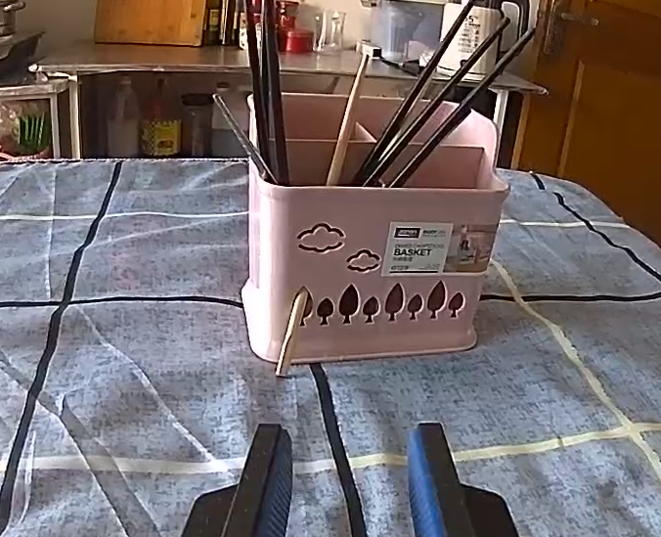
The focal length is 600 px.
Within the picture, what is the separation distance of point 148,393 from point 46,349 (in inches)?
3.15

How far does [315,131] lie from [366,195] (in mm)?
88

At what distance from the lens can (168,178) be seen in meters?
0.610

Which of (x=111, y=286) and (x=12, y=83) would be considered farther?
(x=12, y=83)

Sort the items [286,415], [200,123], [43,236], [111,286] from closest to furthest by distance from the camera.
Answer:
1. [286,415]
2. [111,286]
3. [43,236]
4. [200,123]

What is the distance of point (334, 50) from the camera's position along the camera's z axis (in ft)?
5.300

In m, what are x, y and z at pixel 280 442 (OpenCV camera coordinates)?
(-0.010, 0.035, 0.117)

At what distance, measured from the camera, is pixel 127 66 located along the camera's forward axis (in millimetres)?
1210

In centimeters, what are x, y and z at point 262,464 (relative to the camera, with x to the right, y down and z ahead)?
(-1.3, 3.6, 10.7)

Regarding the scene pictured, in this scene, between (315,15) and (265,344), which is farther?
(315,15)

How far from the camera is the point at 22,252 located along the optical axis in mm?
448

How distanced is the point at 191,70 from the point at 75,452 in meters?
1.119

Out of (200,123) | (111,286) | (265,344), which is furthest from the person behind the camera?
(200,123)

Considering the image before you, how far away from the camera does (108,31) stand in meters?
1.515

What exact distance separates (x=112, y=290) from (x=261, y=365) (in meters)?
0.134

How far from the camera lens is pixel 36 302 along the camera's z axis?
383 mm

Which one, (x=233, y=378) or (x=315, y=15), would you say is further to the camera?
(x=315, y=15)

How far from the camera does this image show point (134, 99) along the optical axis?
1545mm

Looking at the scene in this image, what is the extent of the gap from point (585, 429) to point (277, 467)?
26.3 centimetres

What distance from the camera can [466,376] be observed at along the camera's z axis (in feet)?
1.169

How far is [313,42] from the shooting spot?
1.611 metres

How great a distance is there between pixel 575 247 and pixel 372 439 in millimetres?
341

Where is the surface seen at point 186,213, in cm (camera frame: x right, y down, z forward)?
(-13.0, -5.0, 53.2)
